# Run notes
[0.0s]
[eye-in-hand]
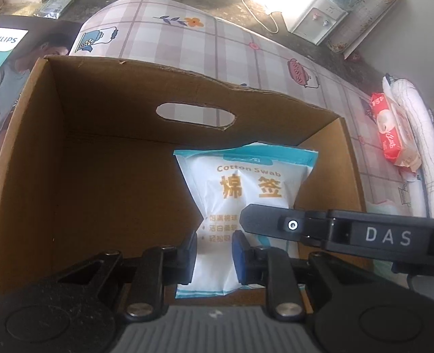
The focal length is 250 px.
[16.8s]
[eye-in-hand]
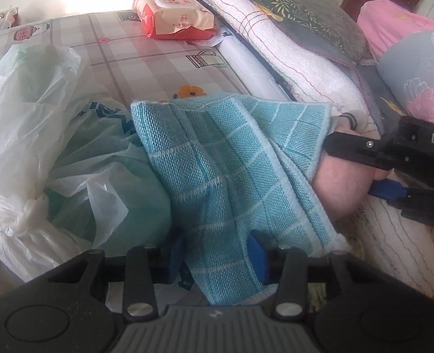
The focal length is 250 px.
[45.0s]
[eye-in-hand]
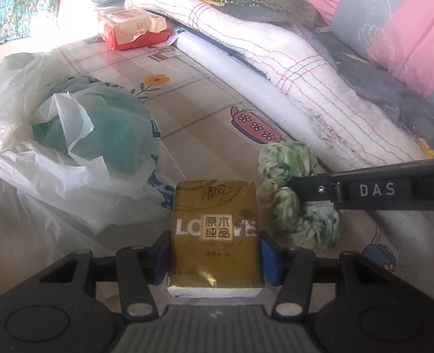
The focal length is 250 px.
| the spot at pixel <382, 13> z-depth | 364mm. |
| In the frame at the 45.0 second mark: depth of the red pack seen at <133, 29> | 392mm. |
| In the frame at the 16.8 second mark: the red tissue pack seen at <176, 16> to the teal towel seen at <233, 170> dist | 317mm. |
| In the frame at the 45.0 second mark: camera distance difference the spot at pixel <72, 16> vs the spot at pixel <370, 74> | 885mm. |
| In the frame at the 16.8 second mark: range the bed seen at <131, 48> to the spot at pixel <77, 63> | 244mm. |
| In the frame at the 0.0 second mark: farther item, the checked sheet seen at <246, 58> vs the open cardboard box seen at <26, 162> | The checked sheet. |
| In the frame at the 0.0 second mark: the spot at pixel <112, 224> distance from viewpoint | 226mm. |
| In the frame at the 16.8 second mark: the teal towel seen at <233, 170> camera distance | 160mm. |
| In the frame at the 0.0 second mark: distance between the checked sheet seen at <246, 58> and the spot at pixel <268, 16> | 1348mm. |
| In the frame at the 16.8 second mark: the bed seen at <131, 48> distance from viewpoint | 338mm. |
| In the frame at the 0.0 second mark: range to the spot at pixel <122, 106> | 208mm. |
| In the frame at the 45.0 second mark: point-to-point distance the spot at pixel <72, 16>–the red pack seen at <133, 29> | 1490mm. |
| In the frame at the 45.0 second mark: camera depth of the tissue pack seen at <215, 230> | 141mm. |
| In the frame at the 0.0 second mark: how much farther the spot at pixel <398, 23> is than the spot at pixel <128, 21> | 955mm. |
